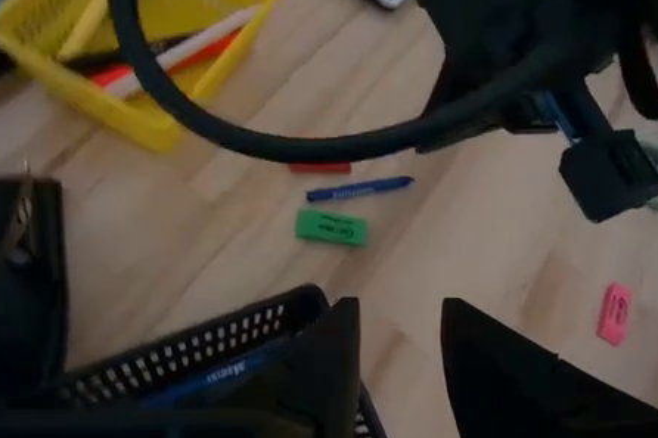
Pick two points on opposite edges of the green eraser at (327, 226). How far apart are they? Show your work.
Physical size ≈ 4.9 cm
Endpoints: (297, 223), (366, 232)
Size in pixels = √((366 − 297)² + (232 − 223)²) = 70 px
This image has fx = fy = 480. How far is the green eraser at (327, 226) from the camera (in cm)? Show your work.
Distance from the camera = focal length × physical size ÷ size in pixels = 480 × 4.9 ÷ 70 = 33.6 cm
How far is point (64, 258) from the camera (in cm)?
27.6
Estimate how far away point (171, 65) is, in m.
0.327
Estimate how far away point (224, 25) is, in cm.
33.5
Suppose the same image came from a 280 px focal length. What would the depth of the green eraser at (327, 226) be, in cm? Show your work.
Distance from the camera = focal length × physical size ÷ size in pixels = 280 × 4.9 ÷ 70 = 19.6 cm
